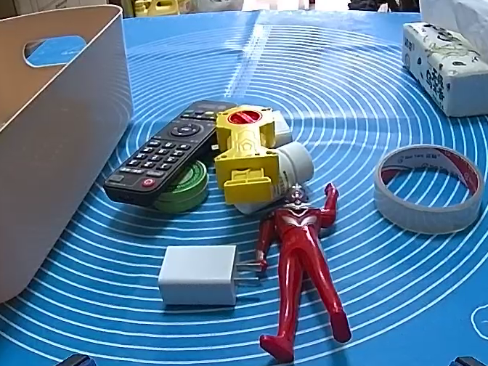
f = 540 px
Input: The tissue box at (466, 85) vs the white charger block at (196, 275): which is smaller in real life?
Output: The white charger block
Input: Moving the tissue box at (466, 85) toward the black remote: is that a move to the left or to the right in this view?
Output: Left
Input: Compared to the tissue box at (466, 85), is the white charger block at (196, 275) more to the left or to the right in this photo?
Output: Left
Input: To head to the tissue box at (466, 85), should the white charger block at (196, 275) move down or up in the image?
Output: Up
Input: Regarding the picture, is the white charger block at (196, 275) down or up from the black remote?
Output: Down
